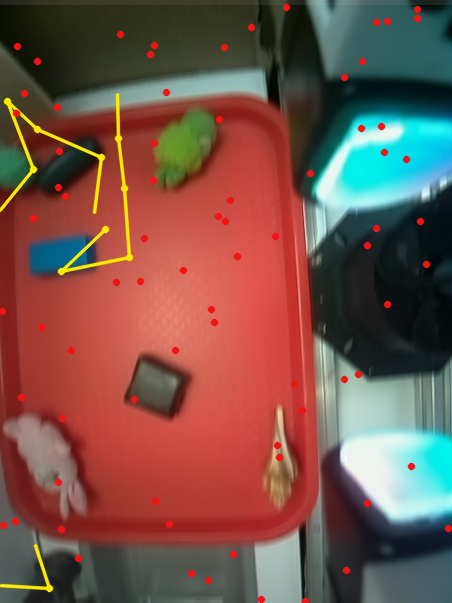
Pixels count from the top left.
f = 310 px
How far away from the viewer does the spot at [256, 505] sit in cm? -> 29.1
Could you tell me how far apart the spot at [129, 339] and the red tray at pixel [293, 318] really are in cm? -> 15.6
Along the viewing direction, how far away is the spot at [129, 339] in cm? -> 29.8
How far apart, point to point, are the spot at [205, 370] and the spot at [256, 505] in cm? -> 13.9
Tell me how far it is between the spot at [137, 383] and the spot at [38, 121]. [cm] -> 27.6
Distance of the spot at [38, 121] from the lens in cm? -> 28.7
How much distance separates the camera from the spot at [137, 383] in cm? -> 27.5
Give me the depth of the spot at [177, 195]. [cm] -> 29.6
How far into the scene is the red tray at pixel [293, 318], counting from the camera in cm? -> 28.4
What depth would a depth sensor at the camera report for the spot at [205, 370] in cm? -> 29.4
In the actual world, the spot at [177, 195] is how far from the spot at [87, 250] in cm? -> 10.0
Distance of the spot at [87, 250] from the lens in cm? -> 28.5
